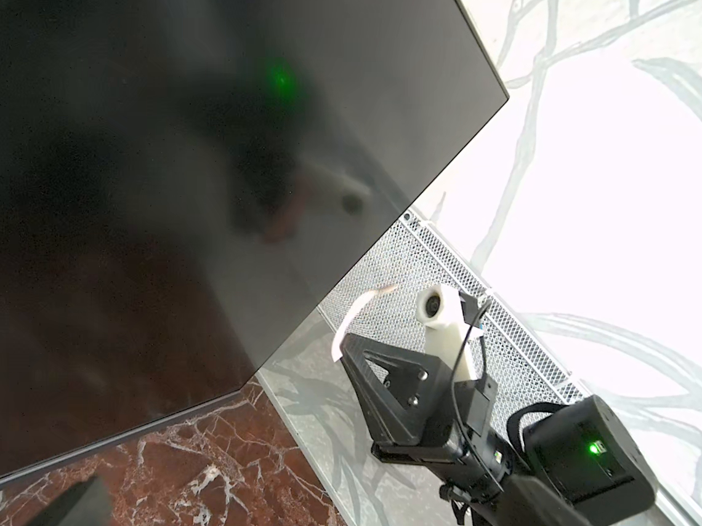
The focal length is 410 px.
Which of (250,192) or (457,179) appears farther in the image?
(457,179)

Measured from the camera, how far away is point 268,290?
11.26 inches

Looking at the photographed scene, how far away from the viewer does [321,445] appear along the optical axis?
75.2 centimetres

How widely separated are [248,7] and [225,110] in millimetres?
34

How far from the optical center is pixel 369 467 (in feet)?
2.332

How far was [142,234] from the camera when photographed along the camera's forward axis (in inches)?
6.35

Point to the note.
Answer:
(355, 311)

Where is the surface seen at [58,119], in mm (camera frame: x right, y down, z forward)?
(-82, -38, 107)

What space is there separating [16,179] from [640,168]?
0.626 metres

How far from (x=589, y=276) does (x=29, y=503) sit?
27.01 inches

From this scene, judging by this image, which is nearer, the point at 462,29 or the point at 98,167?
the point at 98,167

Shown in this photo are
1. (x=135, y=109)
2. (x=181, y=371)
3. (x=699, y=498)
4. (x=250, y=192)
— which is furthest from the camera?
(x=699, y=498)

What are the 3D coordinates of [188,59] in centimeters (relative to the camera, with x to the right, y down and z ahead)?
(-5.0, -5.8, 12.1)

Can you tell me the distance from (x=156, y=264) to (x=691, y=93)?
61.1 centimetres

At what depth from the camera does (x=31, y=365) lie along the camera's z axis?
17.6cm

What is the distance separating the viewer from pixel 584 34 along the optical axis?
56.9cm

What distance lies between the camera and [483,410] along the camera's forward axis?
30.3 centimetres

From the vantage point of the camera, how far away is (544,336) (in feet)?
1.957
